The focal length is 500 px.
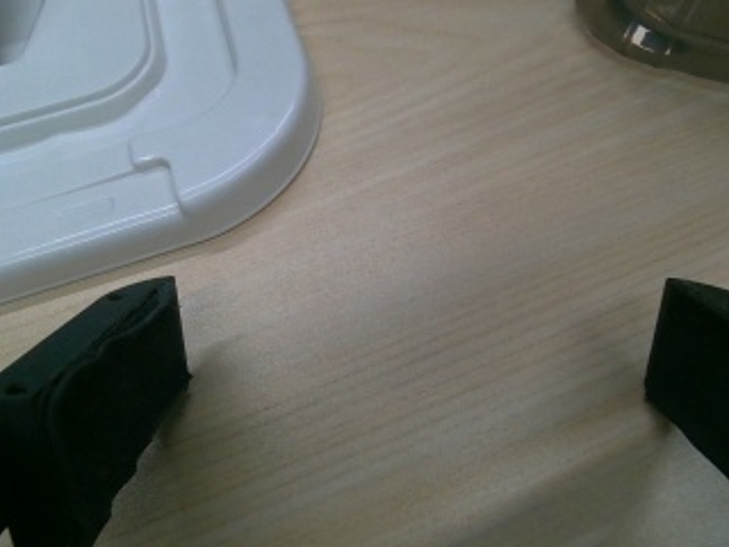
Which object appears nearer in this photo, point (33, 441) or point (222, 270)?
point (33, 441)

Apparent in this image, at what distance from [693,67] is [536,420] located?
110mm

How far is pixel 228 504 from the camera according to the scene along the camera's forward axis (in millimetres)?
91

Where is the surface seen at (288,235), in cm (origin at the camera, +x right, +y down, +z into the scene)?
(-1.8, -0.9, 11.5)

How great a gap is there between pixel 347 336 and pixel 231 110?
0.060 meters

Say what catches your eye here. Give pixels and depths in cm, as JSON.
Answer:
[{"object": "white lid", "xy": [94, 147], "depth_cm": 11.7}]

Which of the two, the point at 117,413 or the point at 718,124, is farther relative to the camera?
the point at 718,124

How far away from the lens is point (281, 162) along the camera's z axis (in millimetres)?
115

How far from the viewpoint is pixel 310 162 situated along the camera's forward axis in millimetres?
124

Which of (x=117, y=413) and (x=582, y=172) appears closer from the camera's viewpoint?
(x=117, y=413)

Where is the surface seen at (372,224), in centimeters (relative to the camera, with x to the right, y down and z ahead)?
(0.2, -1.1, 11.6)

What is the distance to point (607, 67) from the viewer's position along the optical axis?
13.7 cm

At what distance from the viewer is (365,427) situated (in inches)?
3.80

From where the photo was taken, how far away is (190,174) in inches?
4.27

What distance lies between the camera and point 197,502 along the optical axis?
9.1cm

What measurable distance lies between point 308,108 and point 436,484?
0.089 metres

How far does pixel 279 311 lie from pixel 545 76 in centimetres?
9.7

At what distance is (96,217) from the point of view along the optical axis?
0.106m
